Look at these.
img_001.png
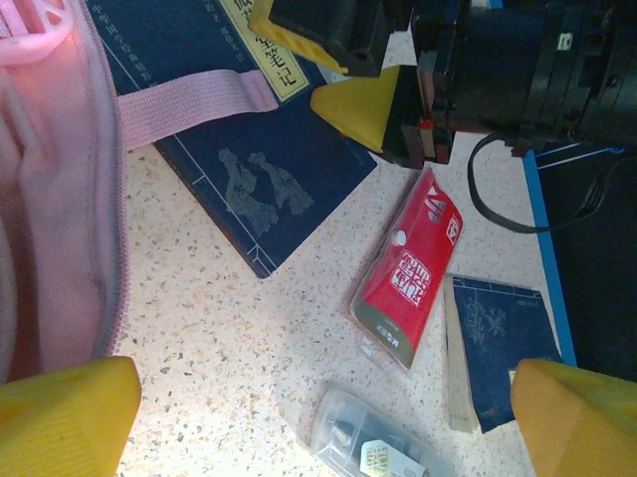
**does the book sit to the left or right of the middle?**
right

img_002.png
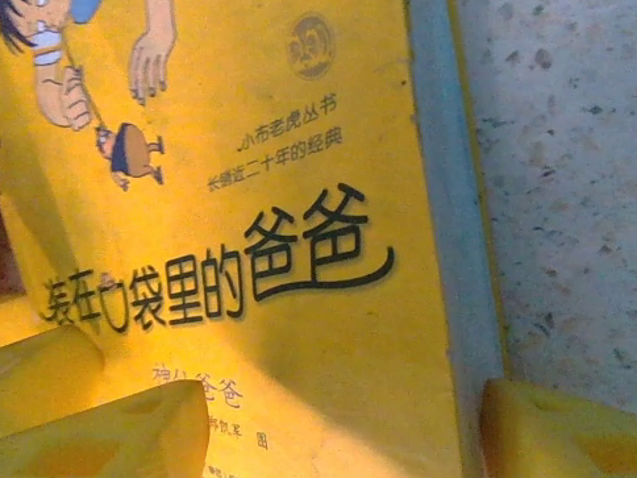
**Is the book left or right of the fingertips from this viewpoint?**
left

